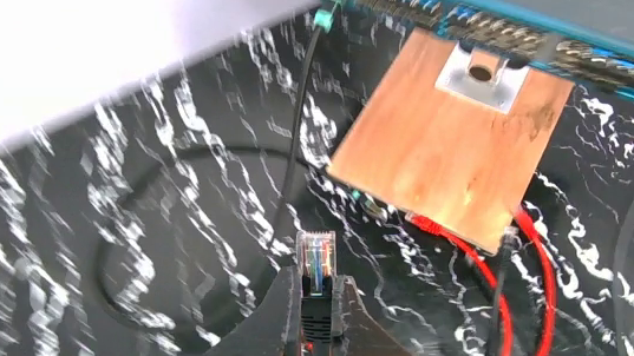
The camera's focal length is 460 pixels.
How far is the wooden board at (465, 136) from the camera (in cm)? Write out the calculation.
Actual size: about 22.0 cm
Opposite edges: (374, 93), (534, 169)
Size in the image = sqrt((534 - 374)^2 + (169 - 93)^2) = 177 px
Depth = focal length * actual size / size in the image = 460 * 22.0 / 177 = 57.2 cm
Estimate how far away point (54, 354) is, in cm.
52.5
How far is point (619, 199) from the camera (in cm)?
53.7
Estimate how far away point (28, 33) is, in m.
0.524
